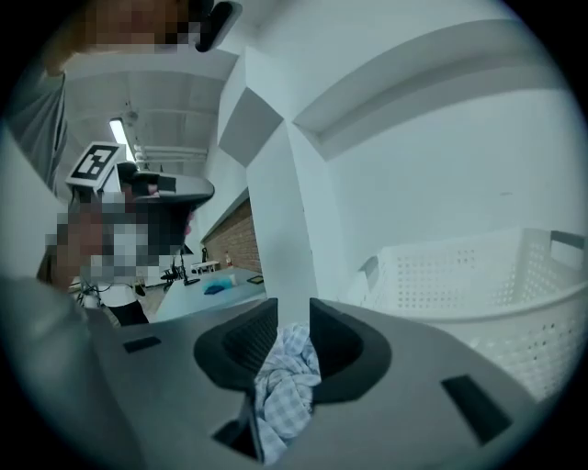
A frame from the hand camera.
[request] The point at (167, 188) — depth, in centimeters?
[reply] 12.7 centimeters.
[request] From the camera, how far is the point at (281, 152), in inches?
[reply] 18.8 inches.
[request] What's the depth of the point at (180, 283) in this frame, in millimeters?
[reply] 1143 millimeters.
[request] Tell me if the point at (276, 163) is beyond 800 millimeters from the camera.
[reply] No.
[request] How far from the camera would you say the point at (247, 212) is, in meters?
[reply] 1.247 meters.
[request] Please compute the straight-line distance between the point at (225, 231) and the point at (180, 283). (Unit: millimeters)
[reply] 952 millimeters.
